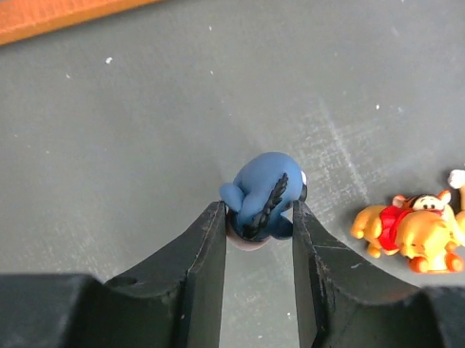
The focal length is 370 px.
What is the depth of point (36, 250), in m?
0.202
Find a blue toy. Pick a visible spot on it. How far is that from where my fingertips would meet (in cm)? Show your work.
Where the fingertips would meet: at (259, 212), depth: about 14.9 cm
Blue toy: at (263, 191), depth: about 14.3 cm
Ahead = object depth - fingertip depth = 14.3 - 14.9 = -0.6 cm
Right of the fingertips: about 0.2 cm
Down from the fingertips: about -0.9 cm
Distance = sqrt(ahead^2 + right^2 + down^2) = sqrt((-0.6)^2 + 0.2^2 + (-0.9)^2) = 1.1 cm
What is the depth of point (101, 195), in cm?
21.0
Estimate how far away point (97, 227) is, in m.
0.208
